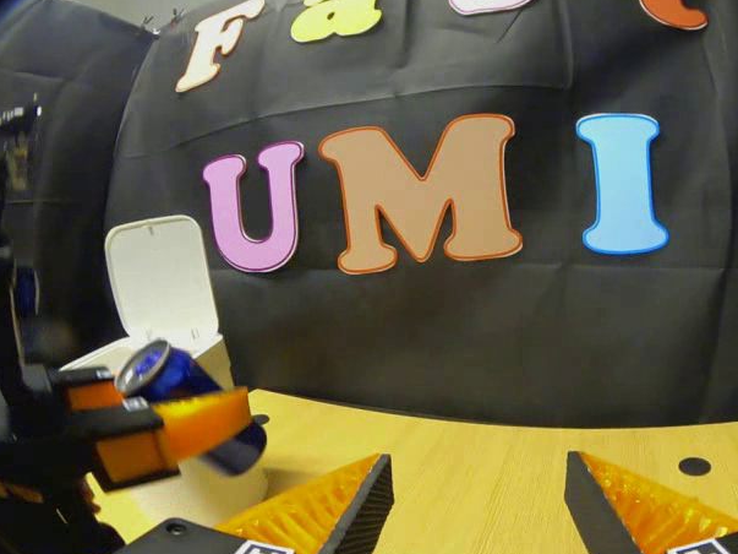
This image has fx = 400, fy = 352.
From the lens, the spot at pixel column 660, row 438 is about 0.535 meters away.
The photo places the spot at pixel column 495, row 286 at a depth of 0.724 meters.
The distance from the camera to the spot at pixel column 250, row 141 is 0.897 meters.
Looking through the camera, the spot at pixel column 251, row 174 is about 0.895 meters away.
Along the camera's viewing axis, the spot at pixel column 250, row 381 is 1.002 meters out.
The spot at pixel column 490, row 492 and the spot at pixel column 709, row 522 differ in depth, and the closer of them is the spot at pixel column 709, row 522.
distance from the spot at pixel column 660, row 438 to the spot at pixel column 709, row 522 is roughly 0.696 meters
